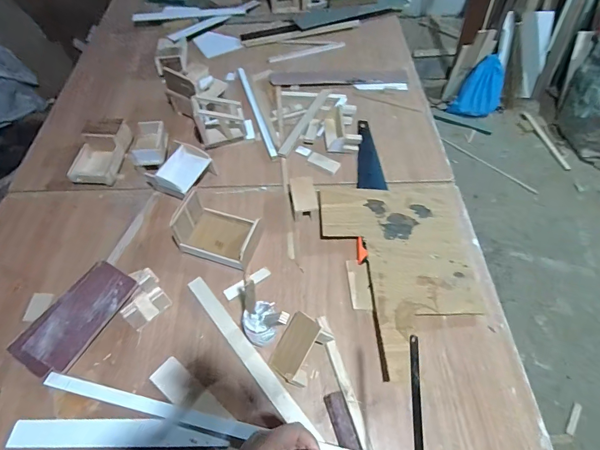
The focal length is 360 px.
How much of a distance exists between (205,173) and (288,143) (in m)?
0.250

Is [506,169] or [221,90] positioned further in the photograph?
[506,169]

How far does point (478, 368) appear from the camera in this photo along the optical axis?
700 millimetres

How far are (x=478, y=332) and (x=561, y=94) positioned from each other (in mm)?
2151

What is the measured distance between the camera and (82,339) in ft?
2.281

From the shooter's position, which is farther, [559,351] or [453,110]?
[453,110]

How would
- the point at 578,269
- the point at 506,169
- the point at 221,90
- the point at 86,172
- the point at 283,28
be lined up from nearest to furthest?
the point at 86,172
the point at 221,90
the point at 283,28
the point at 578,269
the point at 506,169

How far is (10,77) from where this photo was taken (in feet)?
6.591

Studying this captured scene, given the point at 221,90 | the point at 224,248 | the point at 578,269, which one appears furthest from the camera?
the point at 578,269

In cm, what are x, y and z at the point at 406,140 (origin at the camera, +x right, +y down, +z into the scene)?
(31.6, -25.0, 105.0)

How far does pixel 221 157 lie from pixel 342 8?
887 mm

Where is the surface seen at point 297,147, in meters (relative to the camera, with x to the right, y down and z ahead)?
(-0.007, -0.223, 1.020)

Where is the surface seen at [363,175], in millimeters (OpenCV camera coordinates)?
(175, -135, 972)

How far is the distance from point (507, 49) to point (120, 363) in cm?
256.5

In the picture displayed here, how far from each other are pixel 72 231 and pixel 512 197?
1.872 metres

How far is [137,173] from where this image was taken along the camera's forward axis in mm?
963

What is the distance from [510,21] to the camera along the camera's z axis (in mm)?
2119

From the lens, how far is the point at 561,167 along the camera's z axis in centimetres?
191.1

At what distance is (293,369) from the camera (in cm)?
66.2

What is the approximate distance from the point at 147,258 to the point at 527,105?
2380 mm

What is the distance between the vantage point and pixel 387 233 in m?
0.839

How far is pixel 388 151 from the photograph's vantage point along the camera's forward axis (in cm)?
103.3
